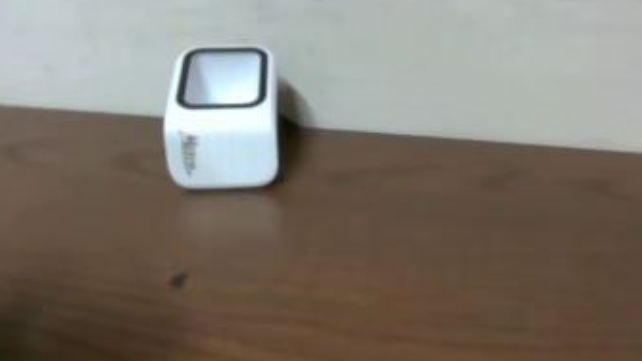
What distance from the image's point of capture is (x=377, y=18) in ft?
1.910

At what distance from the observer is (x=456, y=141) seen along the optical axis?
1.992 ft

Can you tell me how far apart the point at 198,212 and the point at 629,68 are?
1.294 feet

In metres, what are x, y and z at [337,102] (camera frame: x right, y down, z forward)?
(0.019, -0.076, 0.629)

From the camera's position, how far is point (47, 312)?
1.306 ft

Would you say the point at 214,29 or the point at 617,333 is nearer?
the point at 617,333

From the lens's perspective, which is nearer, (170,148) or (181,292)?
(181,292)

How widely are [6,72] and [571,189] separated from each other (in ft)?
1.932

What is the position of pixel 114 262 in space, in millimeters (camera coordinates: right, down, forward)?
(-138, 56, 442)

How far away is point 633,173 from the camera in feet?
1.740

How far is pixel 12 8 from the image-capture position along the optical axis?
0.677m

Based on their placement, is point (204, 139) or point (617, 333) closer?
point (617, 333)

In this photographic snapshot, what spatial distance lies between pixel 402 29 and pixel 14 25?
396 millimetres

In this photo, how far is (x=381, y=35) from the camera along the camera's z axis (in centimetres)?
58.8

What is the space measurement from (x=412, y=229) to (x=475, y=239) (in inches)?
1.88

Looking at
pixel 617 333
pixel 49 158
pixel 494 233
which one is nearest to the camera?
pixel 617 333

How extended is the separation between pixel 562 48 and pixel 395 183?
0.197m

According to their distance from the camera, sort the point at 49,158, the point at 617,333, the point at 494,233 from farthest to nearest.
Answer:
the point at 49,158
the point at 494,233
the point at 617,333

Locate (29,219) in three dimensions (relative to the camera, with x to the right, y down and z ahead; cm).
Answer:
(-21.7, 3.1, 50.2)

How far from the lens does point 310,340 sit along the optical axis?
1.177 feet

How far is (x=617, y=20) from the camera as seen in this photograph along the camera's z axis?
525 mm

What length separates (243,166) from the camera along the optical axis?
515 mm

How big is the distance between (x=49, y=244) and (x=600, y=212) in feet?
1.357
